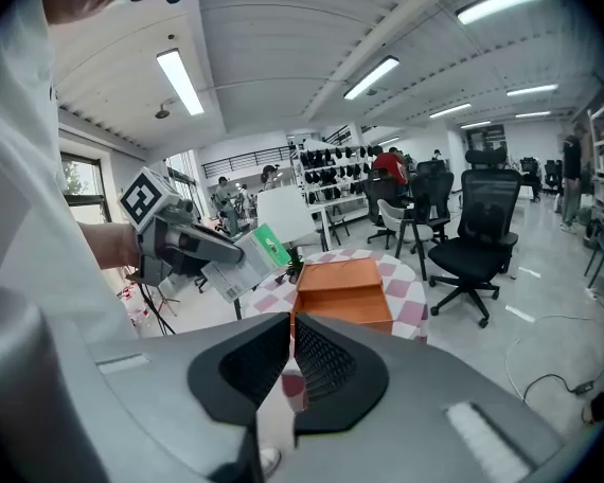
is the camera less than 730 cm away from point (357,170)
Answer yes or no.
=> yes
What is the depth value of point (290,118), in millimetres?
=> 3193
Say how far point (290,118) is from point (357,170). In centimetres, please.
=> 201.7
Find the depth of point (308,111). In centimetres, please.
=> 302.2
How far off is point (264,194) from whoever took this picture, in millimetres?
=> 529
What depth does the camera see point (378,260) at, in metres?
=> 0.627
